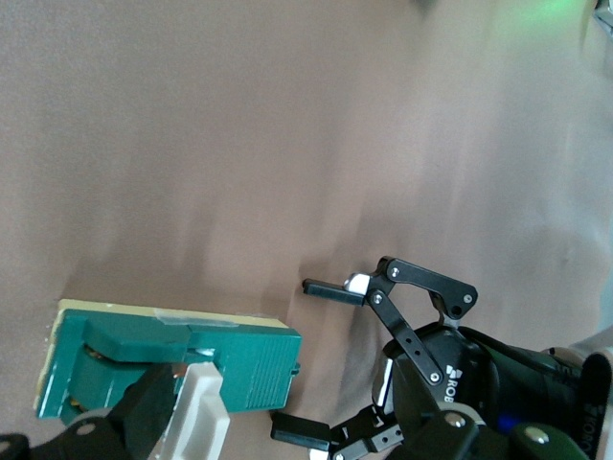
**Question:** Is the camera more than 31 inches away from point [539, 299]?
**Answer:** No

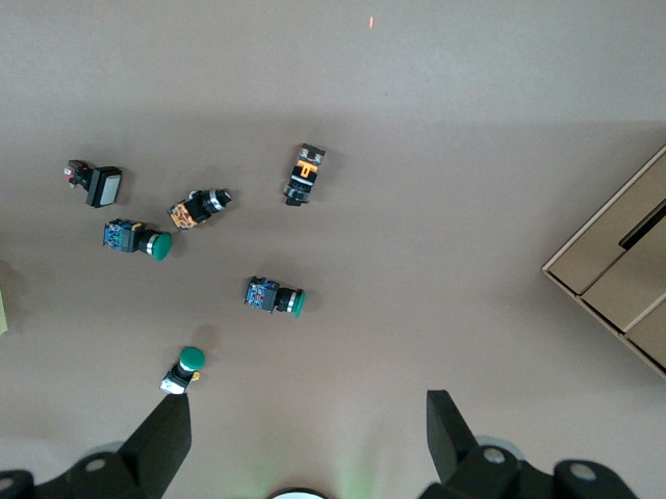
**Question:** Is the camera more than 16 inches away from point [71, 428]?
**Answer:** Yes

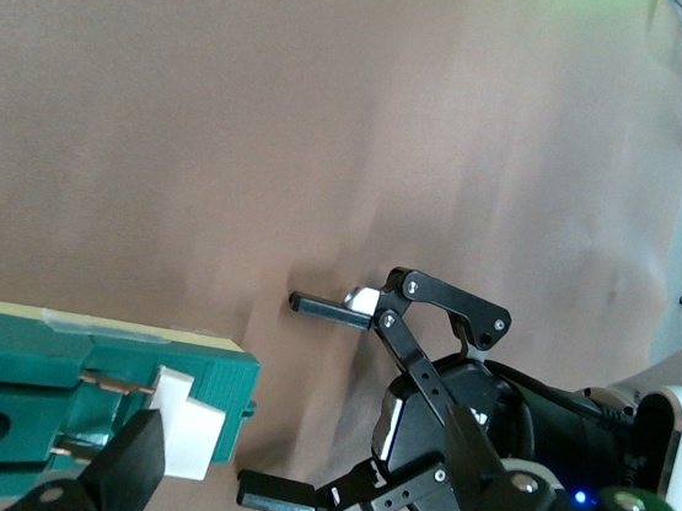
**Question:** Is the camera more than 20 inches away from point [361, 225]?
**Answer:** No

